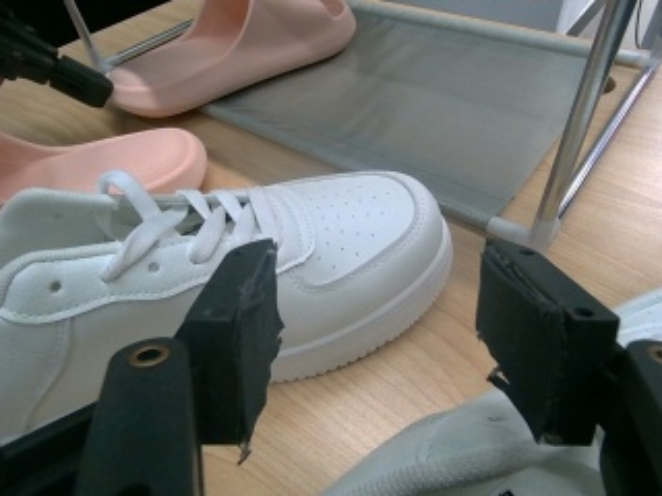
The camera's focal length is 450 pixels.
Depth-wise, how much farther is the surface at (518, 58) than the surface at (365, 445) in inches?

Roughly 8.4 in farther from the camera.

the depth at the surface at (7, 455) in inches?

2.3 in, roughly.

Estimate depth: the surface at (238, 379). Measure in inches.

The depth is 2.8 in.

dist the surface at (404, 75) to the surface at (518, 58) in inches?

My estimate is 4.2 in.

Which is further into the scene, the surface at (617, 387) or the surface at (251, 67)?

It would be the surface at (251, 67).

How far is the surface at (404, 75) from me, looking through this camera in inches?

The surface at (404, 75) sits about 16.3 in away.

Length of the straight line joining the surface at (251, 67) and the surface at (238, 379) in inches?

approx 14.9 in

